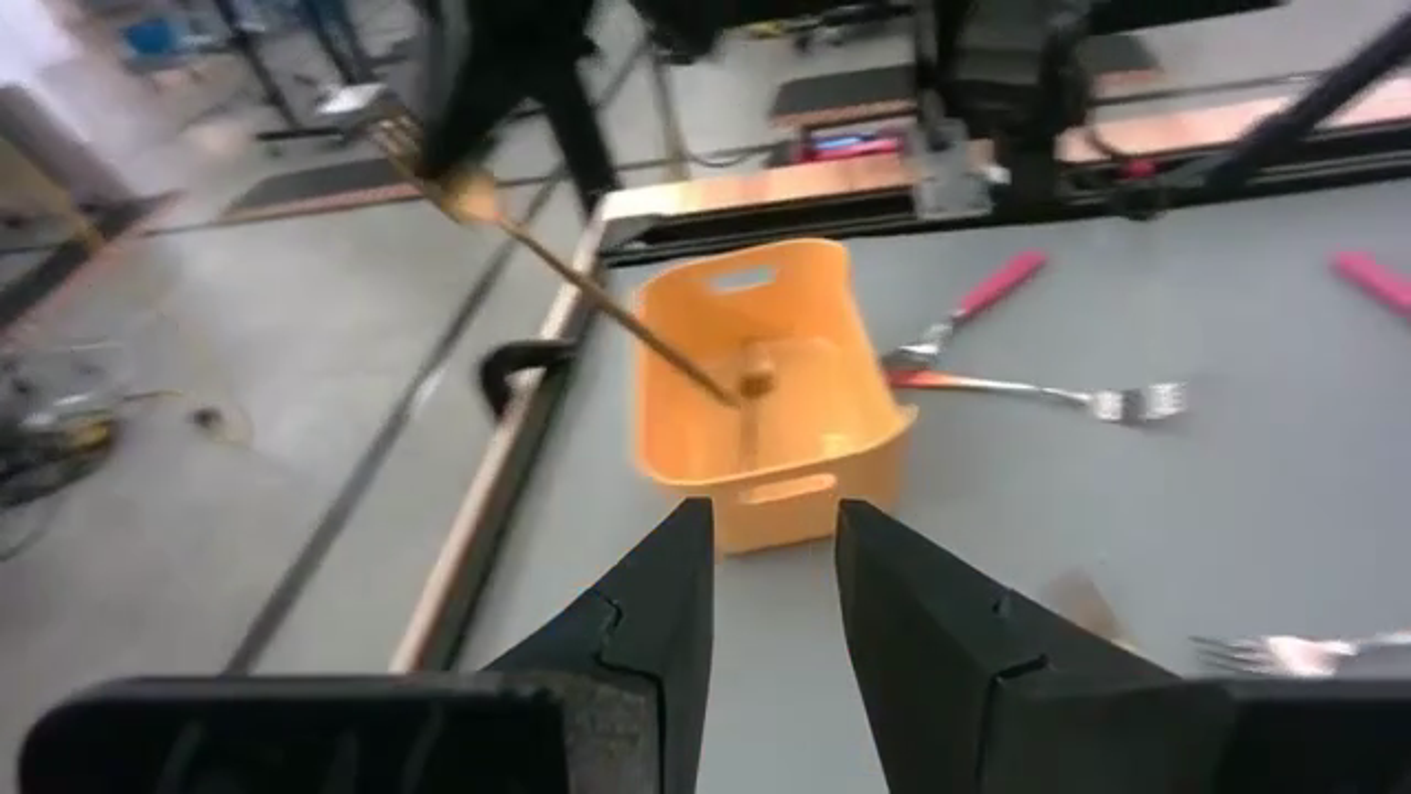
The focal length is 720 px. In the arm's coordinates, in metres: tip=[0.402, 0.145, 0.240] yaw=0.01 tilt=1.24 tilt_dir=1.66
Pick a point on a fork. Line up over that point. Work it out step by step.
Fork: pixel (1282, 653)
Where the gripper would land: below the image
Offset right in the image ≈ 0.184 m
Offset up in the image ≈ 0.095 m
Image right, in the arm's axes = (cos(yaw), sin(yaw)) = (cos(0.01), sin(0.01)) = (1.000, 0.010)
Image up, in the arm's axes = (-sin(yaw), cos(yaw)) = (-0.010, 1.000)
Move = offset right × image right + offset up × image up = 0.184 × (1.000, 0.010) + 0.095 × (-0.010, 1.000) = (0.183, 0.097) m
Goal = tip + move = (0.402, 0.145) + (0.183, 0.097) = (0.585, 0.242) m
Length of the move = √(0.183² + 0.097²) = 0.207 m
Already lined up (within 0.02 m)? 0.207 ≥ 0.02, so no
